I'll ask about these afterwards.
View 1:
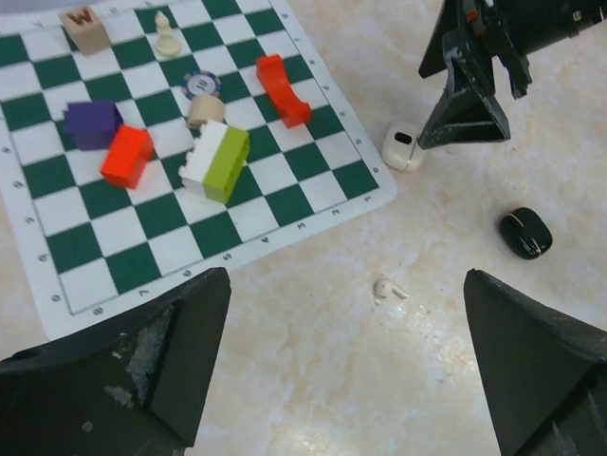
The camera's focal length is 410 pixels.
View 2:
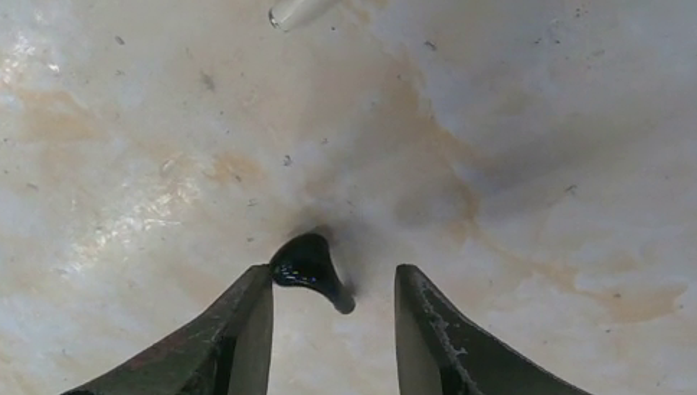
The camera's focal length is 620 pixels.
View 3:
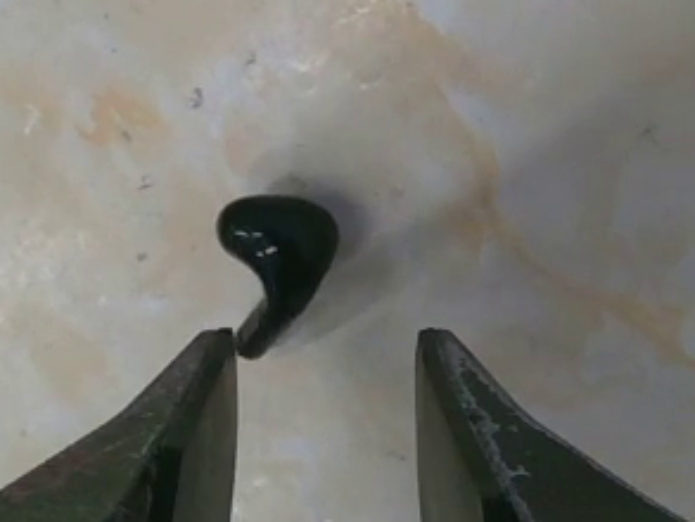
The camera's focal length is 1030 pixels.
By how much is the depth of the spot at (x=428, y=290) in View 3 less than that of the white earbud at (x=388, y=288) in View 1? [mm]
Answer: 212 mm
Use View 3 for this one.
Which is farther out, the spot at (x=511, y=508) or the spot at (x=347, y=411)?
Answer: The spot at (x=347, y=411)
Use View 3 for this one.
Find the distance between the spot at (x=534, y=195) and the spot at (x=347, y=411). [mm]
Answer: 50 mm
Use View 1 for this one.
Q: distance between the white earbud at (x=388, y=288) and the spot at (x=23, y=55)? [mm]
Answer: 427 mm
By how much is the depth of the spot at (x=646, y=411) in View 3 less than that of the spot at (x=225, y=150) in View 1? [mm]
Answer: 227 mm
